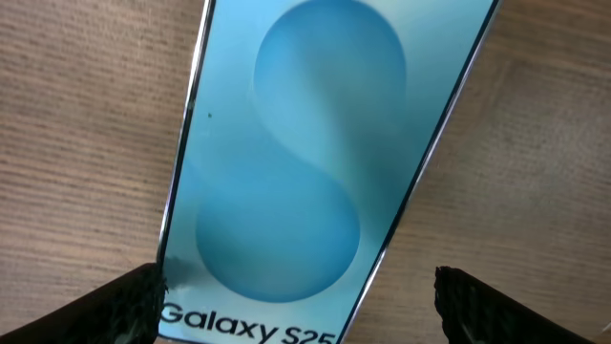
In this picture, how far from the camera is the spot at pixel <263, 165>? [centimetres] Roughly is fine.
9 centimetres
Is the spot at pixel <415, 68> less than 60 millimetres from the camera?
no
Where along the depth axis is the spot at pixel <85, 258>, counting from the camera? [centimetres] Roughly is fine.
10 centimetres
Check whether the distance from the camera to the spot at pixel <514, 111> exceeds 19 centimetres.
no
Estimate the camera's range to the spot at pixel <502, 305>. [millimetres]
69 millimetres
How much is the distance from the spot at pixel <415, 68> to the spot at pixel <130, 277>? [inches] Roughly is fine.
4 inches
